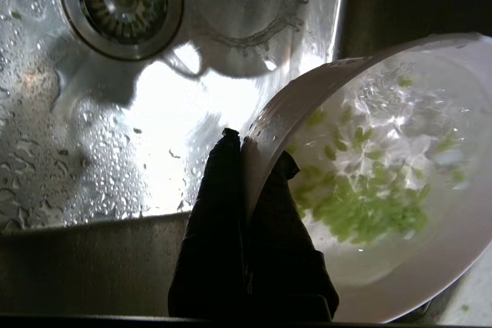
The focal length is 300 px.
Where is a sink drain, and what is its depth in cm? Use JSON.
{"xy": [127, 28], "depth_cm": 31.1}
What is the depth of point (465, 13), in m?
0.208
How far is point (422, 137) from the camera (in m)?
0.148
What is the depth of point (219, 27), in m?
0.329
